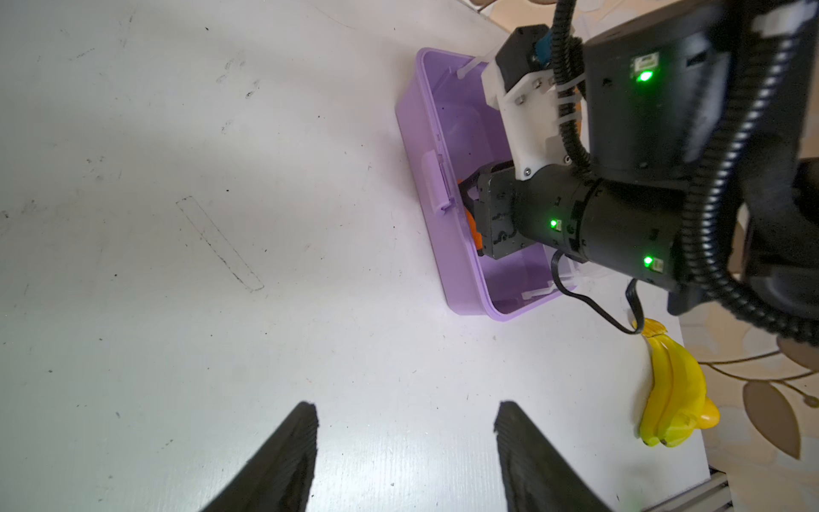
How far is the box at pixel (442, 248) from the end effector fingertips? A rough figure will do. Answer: 9 inches.
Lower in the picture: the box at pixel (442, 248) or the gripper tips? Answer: The gripper tips.
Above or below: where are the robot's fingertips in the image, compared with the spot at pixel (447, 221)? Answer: Below.
